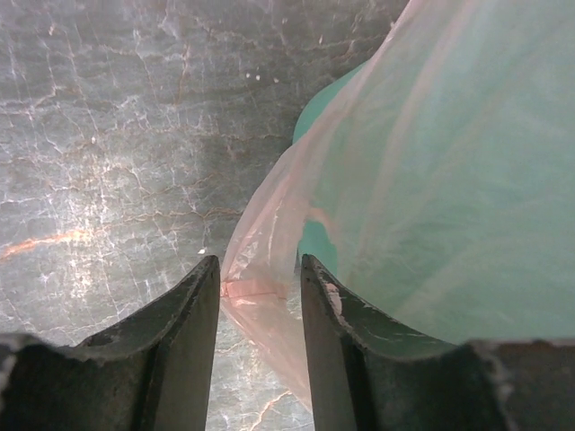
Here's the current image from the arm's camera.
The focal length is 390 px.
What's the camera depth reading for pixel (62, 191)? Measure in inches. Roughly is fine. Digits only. 10
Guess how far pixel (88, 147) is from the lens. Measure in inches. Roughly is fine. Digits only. 10
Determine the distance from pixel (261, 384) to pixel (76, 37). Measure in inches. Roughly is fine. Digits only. 11
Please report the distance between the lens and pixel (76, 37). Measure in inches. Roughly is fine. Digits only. 10
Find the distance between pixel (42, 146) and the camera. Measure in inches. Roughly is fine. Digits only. 10
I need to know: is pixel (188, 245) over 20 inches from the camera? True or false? False.
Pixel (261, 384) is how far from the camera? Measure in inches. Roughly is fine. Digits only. 12
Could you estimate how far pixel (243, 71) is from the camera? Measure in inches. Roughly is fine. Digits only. 11
